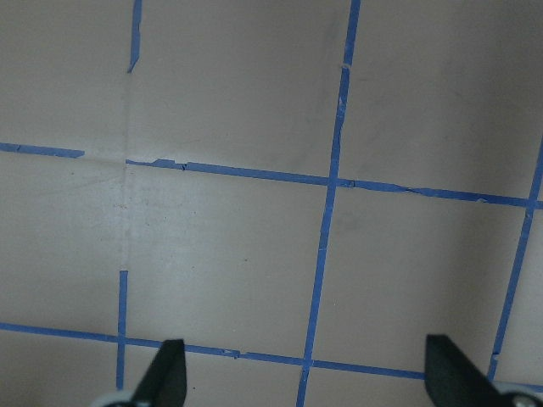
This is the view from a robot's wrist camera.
How far into the scene is point (481, 224), counting from the camera? 0.475 m
Tell me how far into the scene point (314, 64) sits, measured from the camera. 0.450 m
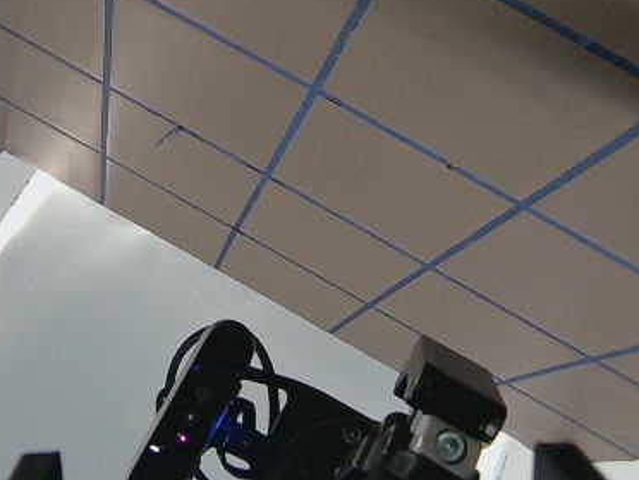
How far into the scene is point (320, 243), counting from the camera? 1.142 m
Tell me how far into the scene point (480, 116) sits, measured from the camera. 0.728 m
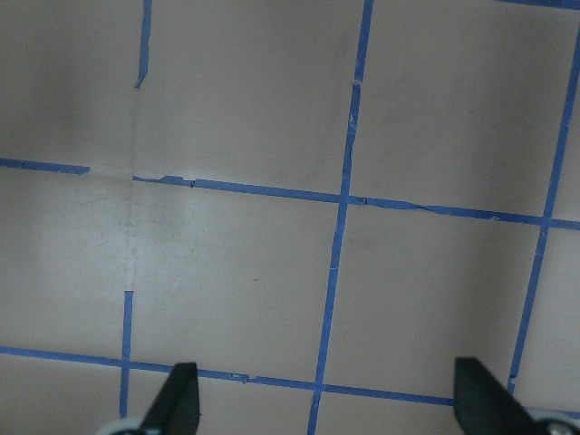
How far into the scene is point (434, 144), counting from the camera? 0.483 m
Tell me how far into the scene point (526, 157) sits, measured from the camera. 0.482 m
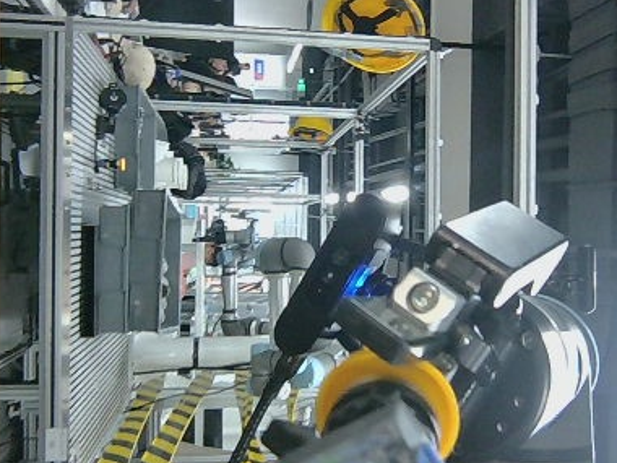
How far into the scene is point (572, 380), counting from the camera? 0.387 m
Tell me how far into the scene point (83, 90) sits, measured from the camera. 1.905 m
